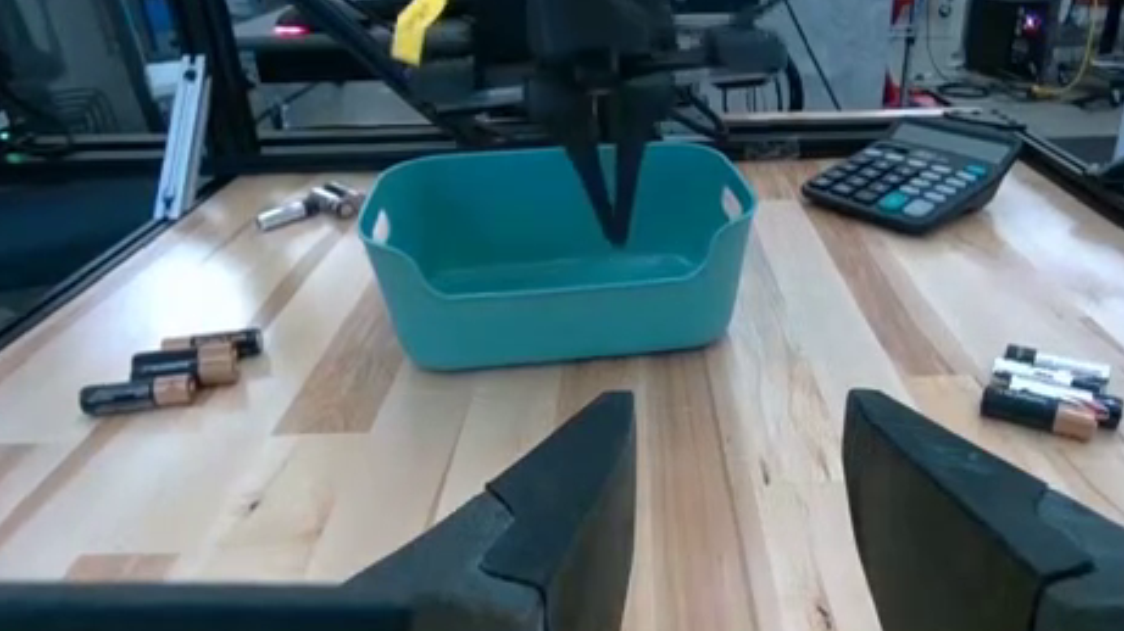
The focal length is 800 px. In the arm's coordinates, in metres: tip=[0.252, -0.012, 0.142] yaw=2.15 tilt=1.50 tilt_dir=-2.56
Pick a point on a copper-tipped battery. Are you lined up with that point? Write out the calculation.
Copper-tipped battery: pixel (118, 398)
Spot straight below the gripper: below the picture
Gap right in the picture ≈ -0.278 m
Gap up in the picture ≈ 0.237 m
Picture right, in the arm's axes = (cos(yaw), sin(yaw)) = (cos(2.15), sin(2.15)) = (-0.547, 0.837)
Picture up, in the arm's axes = (-sin(yaw), cos(yaw)) = (-0.837, -0.547)
Move = gap right * picture right + gap up * picture up = -0.278 * (-0.547, 0.837) + 0.237 * (-0.837, -0.547) = (-0.046, -0.362) m
New position = tip + move = (0.252, -0.012) + (-0.046, -0.362) = (0.206, -0.374) m
Distance to move = sqrt((-0.046)^2 + (-0.362)^2) = 0.365 m
Lined up (within 0.02 m)? 0.365 >= 0.02, so no
